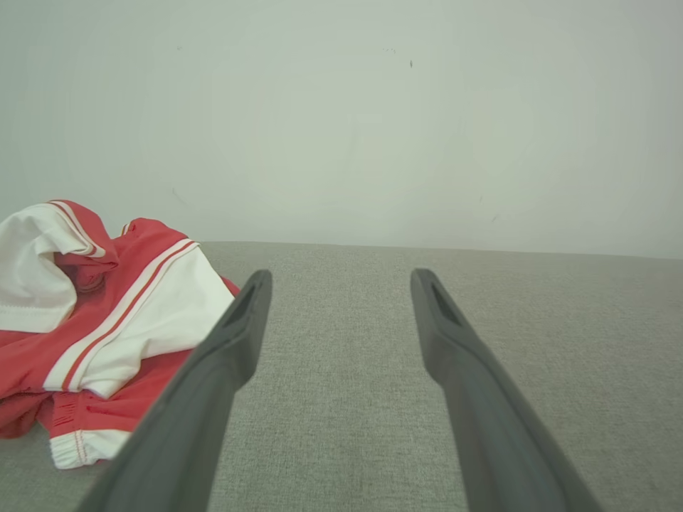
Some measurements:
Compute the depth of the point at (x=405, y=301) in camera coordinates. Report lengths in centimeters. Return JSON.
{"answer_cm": 34.8}
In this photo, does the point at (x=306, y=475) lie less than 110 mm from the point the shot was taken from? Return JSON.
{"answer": false}
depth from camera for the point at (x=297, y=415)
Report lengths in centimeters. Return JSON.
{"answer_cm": 23.0}
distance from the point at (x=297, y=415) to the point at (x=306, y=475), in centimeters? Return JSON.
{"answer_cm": 4.1}
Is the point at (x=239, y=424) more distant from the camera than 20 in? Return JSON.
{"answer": false}
